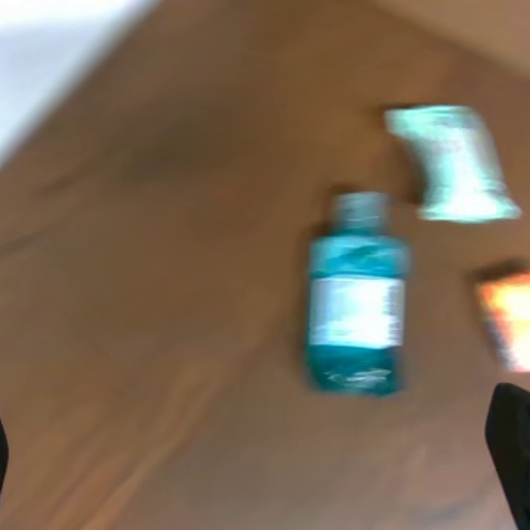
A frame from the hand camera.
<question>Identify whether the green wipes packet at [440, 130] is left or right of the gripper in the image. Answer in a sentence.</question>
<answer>To line up with the green wipes packet at [440, 130], the gripper must shift right.</answer>
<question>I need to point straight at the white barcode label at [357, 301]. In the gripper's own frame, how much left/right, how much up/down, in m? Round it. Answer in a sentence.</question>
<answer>Aligning the claw with the white barcode label at [357, 301] in the gripper frame takes 0.11 m to the right and 0.13 m down.</answer>
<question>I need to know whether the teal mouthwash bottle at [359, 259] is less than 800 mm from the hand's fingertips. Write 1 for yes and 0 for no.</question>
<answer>1</answer>
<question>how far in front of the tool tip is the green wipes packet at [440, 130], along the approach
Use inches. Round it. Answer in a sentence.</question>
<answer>The forward distance from the fingertips along the gripper's axis to the green wipes packet at [440, 130] is 16 in.</answer>
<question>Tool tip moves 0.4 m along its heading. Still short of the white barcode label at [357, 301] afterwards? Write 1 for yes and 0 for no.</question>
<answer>0</answer>
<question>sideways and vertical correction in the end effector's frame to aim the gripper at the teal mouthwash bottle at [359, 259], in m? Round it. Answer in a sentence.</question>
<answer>The in-plane displacement from the gripper axis to the teal mouthwash bottle at [359, 259] amounts to 0.11 m to the right and 0.10 m down.</answer>
